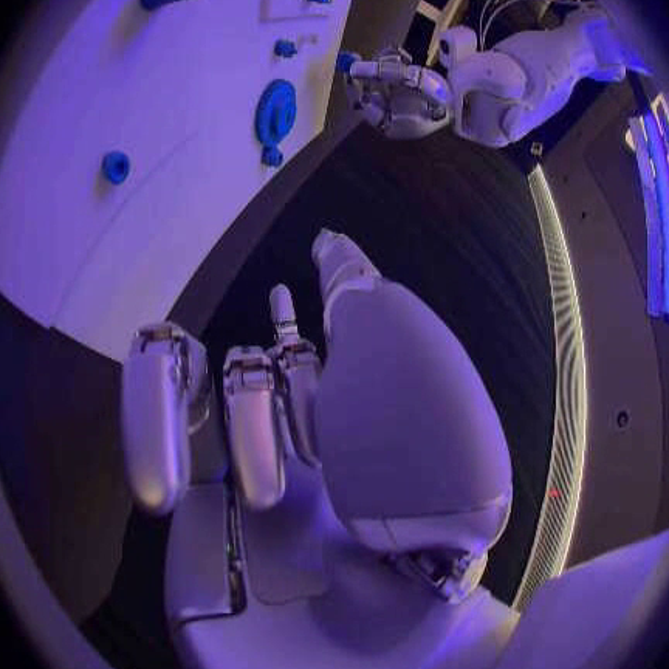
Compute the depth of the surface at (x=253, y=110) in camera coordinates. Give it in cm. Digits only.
15.3
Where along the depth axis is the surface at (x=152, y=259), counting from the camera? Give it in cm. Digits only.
13.7
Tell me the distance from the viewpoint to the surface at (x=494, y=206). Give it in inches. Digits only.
40.0
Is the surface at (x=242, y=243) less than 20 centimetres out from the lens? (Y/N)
N
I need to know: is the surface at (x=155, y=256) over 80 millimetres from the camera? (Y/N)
Y
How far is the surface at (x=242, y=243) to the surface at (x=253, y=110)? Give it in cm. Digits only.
16.4
